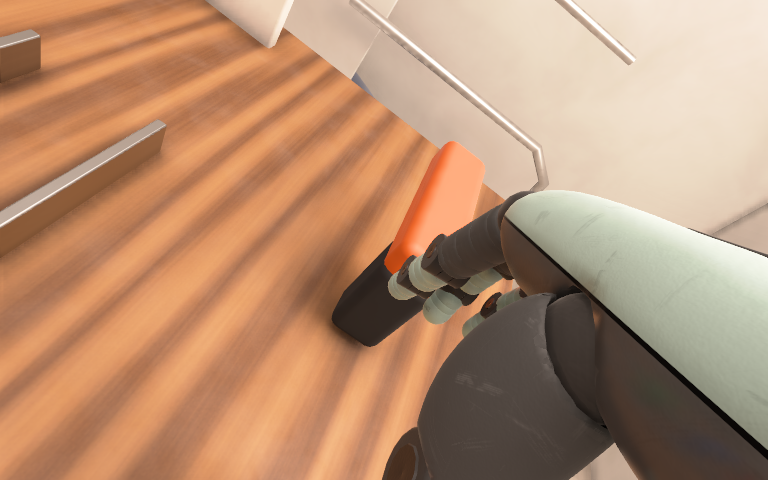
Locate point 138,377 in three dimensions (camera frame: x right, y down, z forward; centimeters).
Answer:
(-16.4, 9.2, 29.3)

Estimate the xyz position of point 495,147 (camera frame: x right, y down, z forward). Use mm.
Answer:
(466, -387, 1830)

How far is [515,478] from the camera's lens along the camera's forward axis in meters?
0.075

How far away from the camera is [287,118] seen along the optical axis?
0.530 metres

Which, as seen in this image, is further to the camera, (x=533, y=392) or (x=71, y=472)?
(x=71, y=472)

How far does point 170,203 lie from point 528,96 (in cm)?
156.8

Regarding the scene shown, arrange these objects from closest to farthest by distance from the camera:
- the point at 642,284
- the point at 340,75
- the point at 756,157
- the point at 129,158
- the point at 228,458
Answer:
the point at 642,284 → the point at 228,458 → the point at 129,158 → the point at 340,75 → the point at 756,157

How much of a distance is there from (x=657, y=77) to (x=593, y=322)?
5.856ft

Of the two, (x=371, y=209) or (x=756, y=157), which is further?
(x=756, y=157)

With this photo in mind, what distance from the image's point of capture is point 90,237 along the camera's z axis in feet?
1.075

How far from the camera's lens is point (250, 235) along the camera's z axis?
0.405 metres

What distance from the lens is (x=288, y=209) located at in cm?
44.8

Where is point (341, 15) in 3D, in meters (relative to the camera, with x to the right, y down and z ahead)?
(-0.132, -0.697, 1.358)

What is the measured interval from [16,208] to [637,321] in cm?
34.8

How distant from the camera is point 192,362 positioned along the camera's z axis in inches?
12.45

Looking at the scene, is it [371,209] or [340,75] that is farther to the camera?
[340,75]

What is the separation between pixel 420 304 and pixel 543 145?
161.6 centimetres

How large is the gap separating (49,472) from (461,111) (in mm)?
1743

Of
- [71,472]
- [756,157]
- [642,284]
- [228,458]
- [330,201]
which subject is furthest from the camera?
[756,157]

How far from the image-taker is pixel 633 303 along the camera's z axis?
6.3 centimetres

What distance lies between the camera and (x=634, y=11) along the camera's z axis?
4.620 feet

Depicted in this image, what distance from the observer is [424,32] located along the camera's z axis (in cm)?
164.0

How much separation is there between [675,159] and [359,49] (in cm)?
123.7
